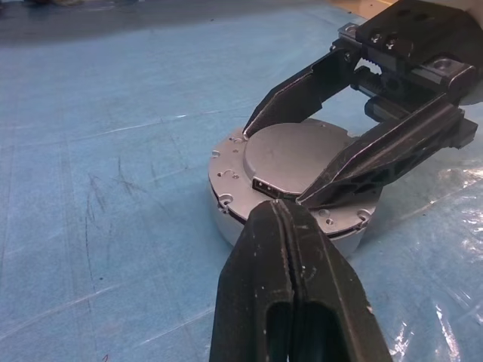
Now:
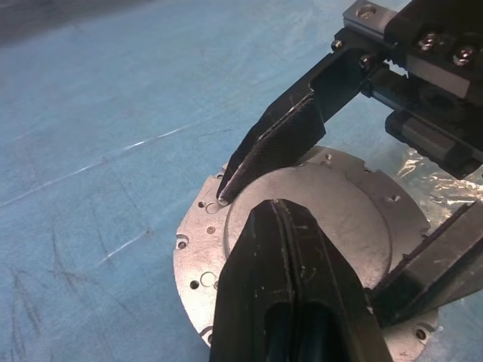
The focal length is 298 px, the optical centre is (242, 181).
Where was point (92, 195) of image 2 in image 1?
[149, 141]
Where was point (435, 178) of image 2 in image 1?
hidden
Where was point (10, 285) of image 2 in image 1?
[87, 183]
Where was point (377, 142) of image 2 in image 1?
hidden
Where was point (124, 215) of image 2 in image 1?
[170, 156]
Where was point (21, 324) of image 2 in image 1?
[93, 205]
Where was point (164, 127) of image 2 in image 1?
[208, 108]
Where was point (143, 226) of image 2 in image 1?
[183, 165]
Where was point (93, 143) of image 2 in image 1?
[155, 110]
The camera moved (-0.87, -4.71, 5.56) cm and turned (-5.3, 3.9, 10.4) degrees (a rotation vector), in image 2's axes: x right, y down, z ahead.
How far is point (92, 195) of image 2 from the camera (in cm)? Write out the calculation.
Match in image 1: (149, 141)
Lens distortion: small
With the camera's turn undone = (149, 141) rotated by (5.3, -3.9, -10.4) degrees = (116, 131)
Parallax in y = 131 - 195 = -64 px
Pixels from centre = 131 - 181 = -50 px
Depth = (focal length * move down - pixels from centre * move ahead) / parallax = (298 * (-4.71) - (-50) * 5.56) / (-64) = (-1403.58 - (-278)) / (-64) = -1125.58 / (-64) = 17.6 cm
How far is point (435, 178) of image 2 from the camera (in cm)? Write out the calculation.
Match in image 1: hidden, so can't triangulate
Depth: about 16.1 cm
